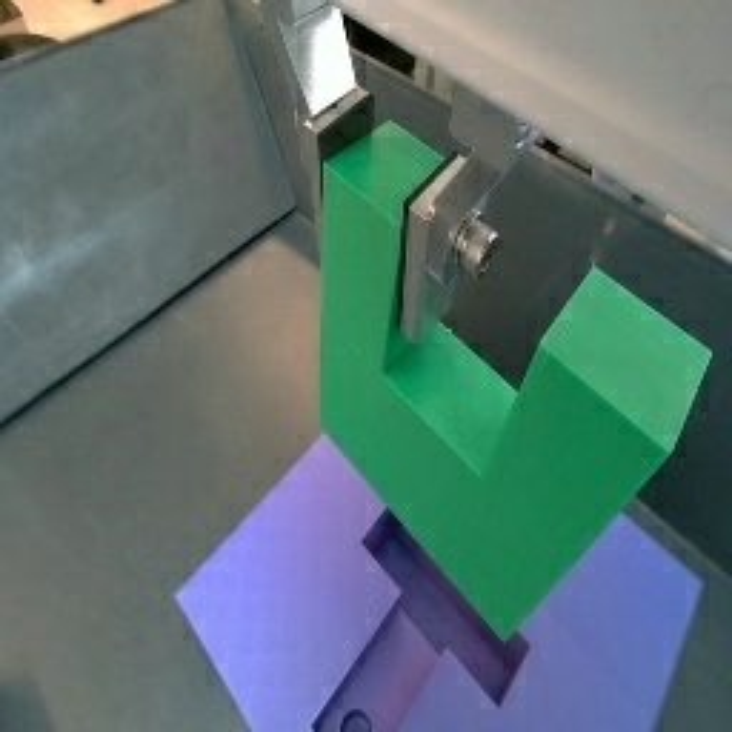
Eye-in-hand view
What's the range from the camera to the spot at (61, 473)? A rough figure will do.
14 inches
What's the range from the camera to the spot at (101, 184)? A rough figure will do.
17 inches
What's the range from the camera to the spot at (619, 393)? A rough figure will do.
4 inches
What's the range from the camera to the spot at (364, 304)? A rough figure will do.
6 inches
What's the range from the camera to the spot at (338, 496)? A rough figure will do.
12 inches
